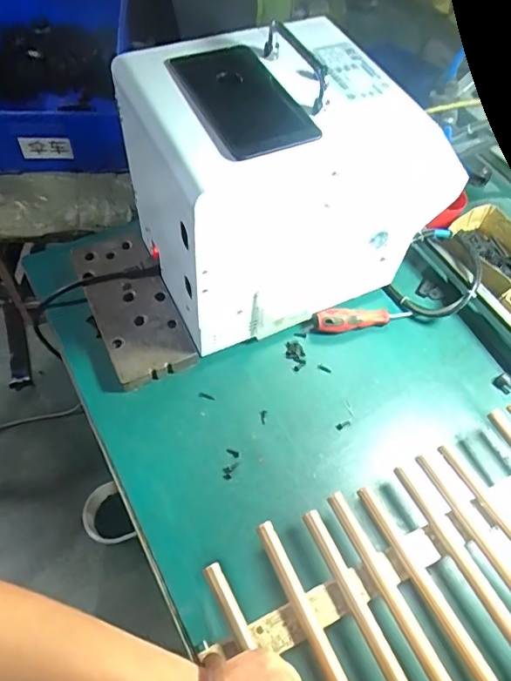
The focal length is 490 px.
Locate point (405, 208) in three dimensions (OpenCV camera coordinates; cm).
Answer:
(17.6, -15.4, 57.8)

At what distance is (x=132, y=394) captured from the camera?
629mm

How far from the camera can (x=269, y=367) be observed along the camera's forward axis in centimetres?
65.0

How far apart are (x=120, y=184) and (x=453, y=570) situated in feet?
3.149

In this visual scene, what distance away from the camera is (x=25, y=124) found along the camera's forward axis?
1025mm

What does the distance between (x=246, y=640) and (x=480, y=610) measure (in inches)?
10.01

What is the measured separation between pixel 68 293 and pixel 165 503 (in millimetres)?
319

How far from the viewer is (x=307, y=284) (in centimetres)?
60.2

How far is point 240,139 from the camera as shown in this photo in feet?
1.423

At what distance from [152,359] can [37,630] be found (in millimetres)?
337

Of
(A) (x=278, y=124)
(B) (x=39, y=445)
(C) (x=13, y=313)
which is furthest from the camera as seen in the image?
(C) (x=13, y=313)

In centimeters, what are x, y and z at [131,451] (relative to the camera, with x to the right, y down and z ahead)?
(-14.9, 13.4, 59.5)

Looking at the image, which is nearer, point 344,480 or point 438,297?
point 344,480

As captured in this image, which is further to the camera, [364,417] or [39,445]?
[39,445]

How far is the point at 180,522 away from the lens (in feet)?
1.802

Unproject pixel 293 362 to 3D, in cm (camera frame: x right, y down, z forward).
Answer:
(5.0, 3.0, 65.8)

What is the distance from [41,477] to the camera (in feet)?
4.531

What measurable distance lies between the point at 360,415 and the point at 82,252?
44.5cm

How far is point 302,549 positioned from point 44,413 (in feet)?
3.913

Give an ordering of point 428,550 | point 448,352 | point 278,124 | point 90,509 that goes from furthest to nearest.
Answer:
point 90,509 → point 448,352 → point 428,550 → point 278,124

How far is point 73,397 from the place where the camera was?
59.63 inches

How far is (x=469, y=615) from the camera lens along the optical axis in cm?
51.7
